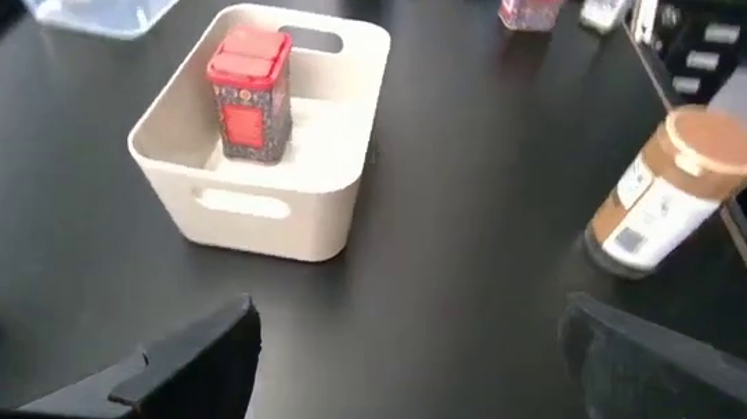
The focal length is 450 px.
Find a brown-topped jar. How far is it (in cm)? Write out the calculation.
Location: (703, 156)
Edges: (638, 155), (700, 224)
Size in the image = √((700 − 638)² + (224 − 155)²) = 93 px
Real size ≈ 5.8 cm
Depth = focal length × real size / size in the image = 450 × 5.8 / 93 = 28.1 cm
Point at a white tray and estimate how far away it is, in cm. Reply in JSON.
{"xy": [248, 206], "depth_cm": 27.9}
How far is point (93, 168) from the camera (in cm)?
36.6
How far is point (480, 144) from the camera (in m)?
0.431
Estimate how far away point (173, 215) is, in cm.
29.6
